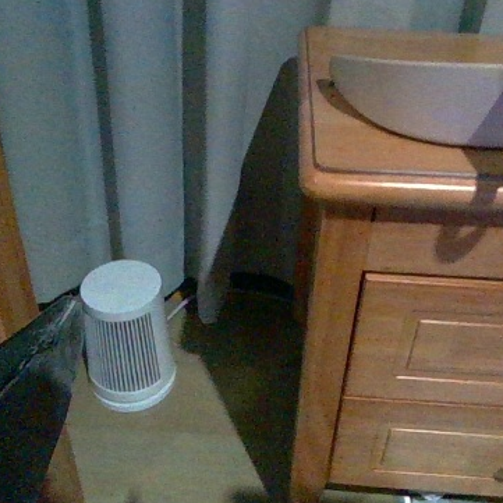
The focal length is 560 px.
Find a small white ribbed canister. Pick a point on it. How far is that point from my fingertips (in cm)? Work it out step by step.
Where the fingertips would meet: at (301, 322), depth ≈ 10.2 cm
Small white ribbed canister: at (131, 365), depth ≈ 77.3 cm
Forward = object depth - fingertip depth = 77.3 - 10.2 = 67.1 cm
Right of the fingertips ≈ -17.8 cm
Down from the fingertips ≈ 20.2 cm
Total distance = √(forward² + right² + down²) = √(67.1² + (-17.8)² + 20.2²) = 72.3 cm
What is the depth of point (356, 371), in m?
0.498
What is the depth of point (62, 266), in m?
0.903
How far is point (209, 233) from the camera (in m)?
0.843
